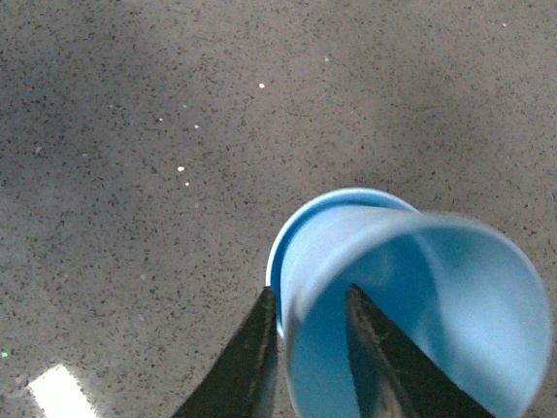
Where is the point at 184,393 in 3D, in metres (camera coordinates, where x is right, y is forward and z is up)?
(-0.052, 0.213, -0.102)

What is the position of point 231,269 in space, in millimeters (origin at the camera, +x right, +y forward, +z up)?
(-28, 228, -36)

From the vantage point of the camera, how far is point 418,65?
272 mm

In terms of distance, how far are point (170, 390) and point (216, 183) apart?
0.120 metres

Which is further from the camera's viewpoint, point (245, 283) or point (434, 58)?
point (434, 58)

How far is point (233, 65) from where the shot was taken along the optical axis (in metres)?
0.256

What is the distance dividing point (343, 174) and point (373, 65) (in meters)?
0.084

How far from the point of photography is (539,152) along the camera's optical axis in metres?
0.268

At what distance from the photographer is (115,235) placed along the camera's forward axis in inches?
8.87

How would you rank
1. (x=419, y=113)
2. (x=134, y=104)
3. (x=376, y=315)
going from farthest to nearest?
(x=419, y=113) > (x=134, y=104) > (x=376, y=315)

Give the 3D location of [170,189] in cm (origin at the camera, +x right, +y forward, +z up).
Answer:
(-6.6, 23.4, 1.2)

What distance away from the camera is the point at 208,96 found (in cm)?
24.9

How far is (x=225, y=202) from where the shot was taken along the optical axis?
236mm

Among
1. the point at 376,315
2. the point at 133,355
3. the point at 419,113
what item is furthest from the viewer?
the point at 419,113

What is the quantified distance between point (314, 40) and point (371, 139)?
80mm

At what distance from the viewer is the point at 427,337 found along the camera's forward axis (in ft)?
0.470

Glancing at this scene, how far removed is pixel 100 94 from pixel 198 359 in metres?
0.172

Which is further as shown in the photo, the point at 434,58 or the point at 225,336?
the point at 434,58

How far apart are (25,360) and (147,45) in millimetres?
201

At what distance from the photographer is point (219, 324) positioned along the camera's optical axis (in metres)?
0.221

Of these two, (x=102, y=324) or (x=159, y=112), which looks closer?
(x=102, y=324)

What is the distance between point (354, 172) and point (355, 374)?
17.3 cm

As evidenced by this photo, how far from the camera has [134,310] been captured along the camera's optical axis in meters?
0.218
